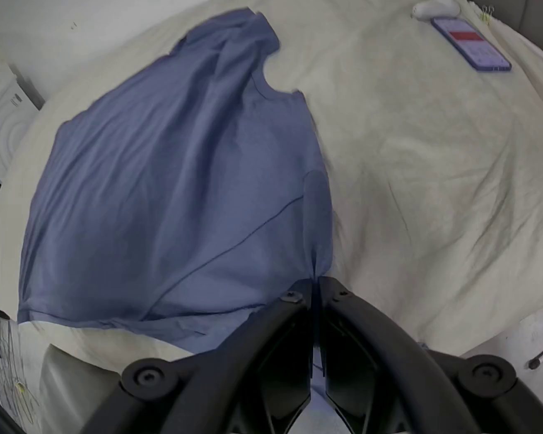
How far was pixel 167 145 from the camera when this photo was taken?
270 millimetres

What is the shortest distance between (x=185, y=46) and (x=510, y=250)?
0.58 meters

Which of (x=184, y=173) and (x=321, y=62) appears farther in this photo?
(x=321, y=62)

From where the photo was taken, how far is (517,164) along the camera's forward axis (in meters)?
0.14

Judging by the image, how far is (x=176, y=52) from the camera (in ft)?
1.25

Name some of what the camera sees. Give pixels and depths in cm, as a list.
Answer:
- blue cloth (180,168): 25.0 cm
- phone (471,44): 19.8 cm

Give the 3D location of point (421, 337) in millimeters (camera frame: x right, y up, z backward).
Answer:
(105, -97, -140)

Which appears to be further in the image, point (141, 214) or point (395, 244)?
point (141, 214)

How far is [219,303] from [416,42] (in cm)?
41.7

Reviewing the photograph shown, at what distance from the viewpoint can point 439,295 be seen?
14.2 cm

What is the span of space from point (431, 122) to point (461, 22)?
30.0 cm

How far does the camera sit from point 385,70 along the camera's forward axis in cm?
23.0

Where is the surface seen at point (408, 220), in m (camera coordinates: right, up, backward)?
(0.109, -0.006, -0.168)

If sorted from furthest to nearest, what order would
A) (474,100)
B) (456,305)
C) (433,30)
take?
(433,30), (474,100), (456,305)

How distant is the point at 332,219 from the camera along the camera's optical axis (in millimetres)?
185

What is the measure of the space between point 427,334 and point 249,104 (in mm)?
301

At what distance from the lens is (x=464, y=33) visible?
0.686 feet

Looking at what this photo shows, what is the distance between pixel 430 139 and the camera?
0.18 metres
